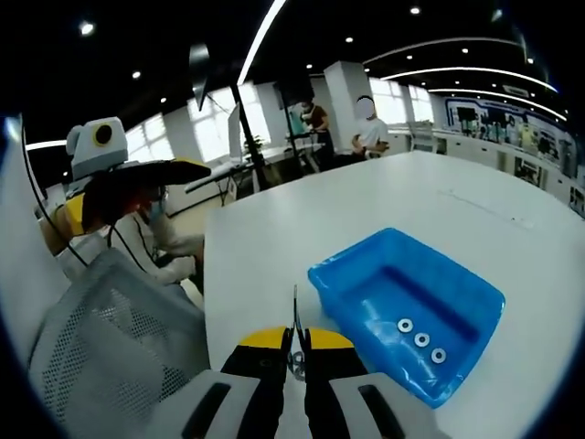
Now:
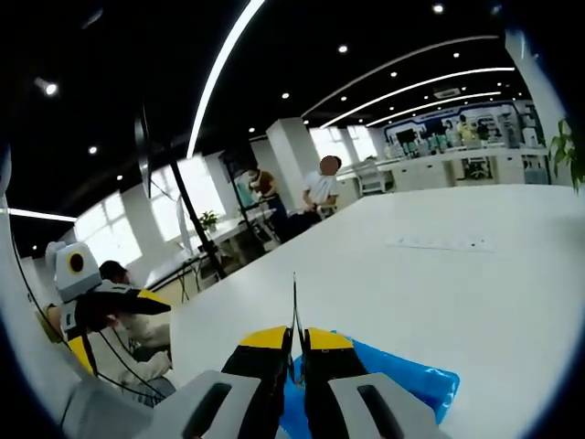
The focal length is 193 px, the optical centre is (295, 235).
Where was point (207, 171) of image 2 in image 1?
[257, 99]
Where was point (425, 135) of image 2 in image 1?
[486, 121]
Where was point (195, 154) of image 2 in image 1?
[246, 82]
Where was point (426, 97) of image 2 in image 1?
[494, 85]
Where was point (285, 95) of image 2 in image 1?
[349, 39]
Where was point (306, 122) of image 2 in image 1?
[367, 70]
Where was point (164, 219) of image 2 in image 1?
[206, 141]
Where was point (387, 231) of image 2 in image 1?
[436, 181]
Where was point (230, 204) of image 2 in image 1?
[278, 133]
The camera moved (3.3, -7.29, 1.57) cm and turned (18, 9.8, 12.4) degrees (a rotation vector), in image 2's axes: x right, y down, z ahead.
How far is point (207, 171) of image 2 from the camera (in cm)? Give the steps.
Match in image 1: (257, 99)
Lens distortion: too large to triangulate
Depth ≈ 412.3 cm
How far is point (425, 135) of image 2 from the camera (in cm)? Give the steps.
Match in image 1: (486, 121)
Lens distortion: too large to triangulate
Depth ≈ 388.7 cm
